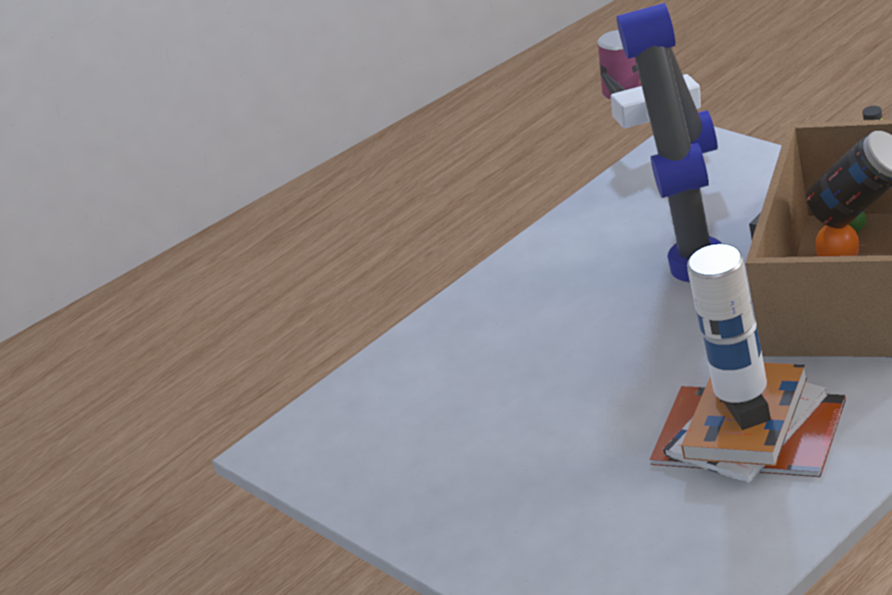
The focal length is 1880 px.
> Which is at a greater distance from the camera, pixel (736, 214) or the book at (753, 442)?
pixel (736, 214)
> Which is at a greater distance from the camera, pixel (286, 572) or the jar at (853, 181)?
pixel (286, 572)
> Which is at a greater distance from the camera, pixel (858, 243) or the can at (720, 292)?
pixel (858, 243)
> Which is at a greater distance from the camera, pixel (874, 220) or pixel (636, 137)?
pixel (636, 137)
> Pixel (824, 249) — depth?
2.88 m
> Pixel (881, 265) — depth?
2.62 m
> How far is it from pixel (874, 220) over to the can at (720, 292)?
0.62 m
